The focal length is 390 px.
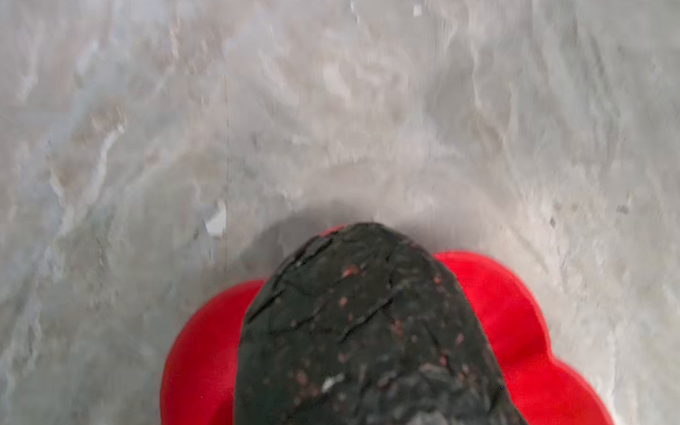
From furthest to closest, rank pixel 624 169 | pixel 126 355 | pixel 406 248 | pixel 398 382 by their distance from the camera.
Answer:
1. pixel 624 169
2. pixel 126 355
3. pixel 406 248
4. pixel 398 382

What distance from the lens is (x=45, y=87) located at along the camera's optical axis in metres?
0.34

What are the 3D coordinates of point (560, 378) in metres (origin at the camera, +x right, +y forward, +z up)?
(0.125, 0.213, -0.087)

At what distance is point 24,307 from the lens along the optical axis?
0.28 m

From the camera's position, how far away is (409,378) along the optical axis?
64 millimetres

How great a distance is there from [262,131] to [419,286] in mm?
263

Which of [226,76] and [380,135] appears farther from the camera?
[226,76]

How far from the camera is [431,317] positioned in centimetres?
7.3

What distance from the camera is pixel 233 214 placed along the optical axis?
11.75 inches

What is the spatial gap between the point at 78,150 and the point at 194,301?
0.484ft

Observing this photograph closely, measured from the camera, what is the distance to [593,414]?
205mm

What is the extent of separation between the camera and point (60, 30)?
352 mm

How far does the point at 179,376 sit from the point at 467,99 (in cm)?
27.7

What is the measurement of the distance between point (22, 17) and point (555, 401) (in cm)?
49.5

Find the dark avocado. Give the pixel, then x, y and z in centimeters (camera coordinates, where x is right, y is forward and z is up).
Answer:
(365, 376), at (0.5, 6.5, -2.5)

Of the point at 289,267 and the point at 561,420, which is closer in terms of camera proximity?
the point at 289,267

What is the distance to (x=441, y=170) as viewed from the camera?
0.990 ft

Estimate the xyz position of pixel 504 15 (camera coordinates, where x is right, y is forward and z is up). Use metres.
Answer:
(0.156, 0.345, 0.174)
